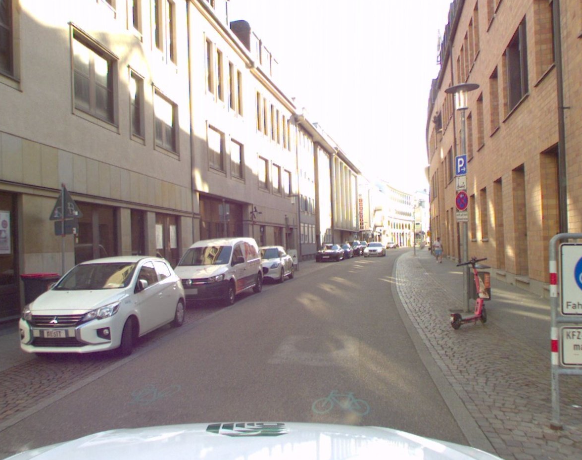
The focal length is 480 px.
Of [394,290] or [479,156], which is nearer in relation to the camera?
[394,290]

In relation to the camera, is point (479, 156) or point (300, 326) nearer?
point (300, 326)

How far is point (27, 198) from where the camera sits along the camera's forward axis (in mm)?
9762

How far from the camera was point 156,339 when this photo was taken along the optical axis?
321 inches

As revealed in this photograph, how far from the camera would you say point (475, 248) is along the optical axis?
23.8 meters

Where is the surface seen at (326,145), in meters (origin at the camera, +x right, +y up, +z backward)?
(3.41, 8.84, -51.73)

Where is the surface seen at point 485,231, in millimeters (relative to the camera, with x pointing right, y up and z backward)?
(7981, -70, -21280)

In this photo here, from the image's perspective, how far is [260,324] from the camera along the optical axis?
9.18 m

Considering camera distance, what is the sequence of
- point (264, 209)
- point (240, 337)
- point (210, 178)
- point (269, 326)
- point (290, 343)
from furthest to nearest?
1. point (264, 209)
2. point (210, 178)
3. point (269, 326)
4. point (240, 337)
5. point (290, 343)

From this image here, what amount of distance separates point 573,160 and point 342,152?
4905cm

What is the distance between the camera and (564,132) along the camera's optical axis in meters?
10.4

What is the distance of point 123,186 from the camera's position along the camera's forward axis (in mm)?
13944

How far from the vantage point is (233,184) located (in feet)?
81.2

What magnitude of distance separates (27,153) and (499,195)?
15.6 m

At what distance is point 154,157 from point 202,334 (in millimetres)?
9546

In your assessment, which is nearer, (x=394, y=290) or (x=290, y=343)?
(x=290, y=343)

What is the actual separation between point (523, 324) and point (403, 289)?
20.3 feet

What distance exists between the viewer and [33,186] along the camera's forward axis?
9.87 metres

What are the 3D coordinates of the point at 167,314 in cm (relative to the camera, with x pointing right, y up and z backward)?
(-237, -156, -878)

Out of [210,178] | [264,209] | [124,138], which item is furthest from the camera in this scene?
[264,209]

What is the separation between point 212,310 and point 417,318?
15.8 feet

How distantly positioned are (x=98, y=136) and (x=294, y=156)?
27122mm

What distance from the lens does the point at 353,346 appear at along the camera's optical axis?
23.5 feet
